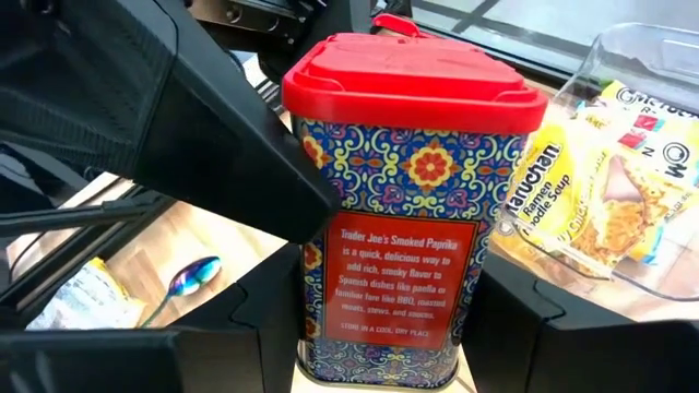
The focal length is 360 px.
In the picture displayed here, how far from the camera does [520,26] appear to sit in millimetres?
1822

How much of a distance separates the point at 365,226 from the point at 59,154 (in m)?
0.057

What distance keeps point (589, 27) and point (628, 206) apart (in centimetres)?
188.5

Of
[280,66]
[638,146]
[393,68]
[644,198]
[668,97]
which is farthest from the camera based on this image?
[668,97]

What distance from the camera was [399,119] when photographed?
5.7 cm

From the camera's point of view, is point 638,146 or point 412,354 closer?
point 412,354

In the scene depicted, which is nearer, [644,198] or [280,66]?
[280,66]

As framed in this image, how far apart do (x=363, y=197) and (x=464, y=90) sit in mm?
25

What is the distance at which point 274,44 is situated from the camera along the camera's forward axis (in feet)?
0.489

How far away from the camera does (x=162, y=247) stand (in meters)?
0.493

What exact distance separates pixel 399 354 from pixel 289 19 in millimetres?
125

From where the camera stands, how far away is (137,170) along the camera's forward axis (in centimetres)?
6.2

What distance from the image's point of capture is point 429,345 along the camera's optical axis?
8.3cm

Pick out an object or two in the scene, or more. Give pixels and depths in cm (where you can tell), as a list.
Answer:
- yellow noodle packet (612, 207): 26.9 cm
- clear bin (644, 66)

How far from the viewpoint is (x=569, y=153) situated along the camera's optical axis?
282 millimetres

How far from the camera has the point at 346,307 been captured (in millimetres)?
79

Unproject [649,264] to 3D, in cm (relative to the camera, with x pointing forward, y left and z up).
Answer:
(32.2, -27.6, -6.5)

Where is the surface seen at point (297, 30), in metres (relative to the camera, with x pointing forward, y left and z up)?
(0.145, 0.020, 0.067)
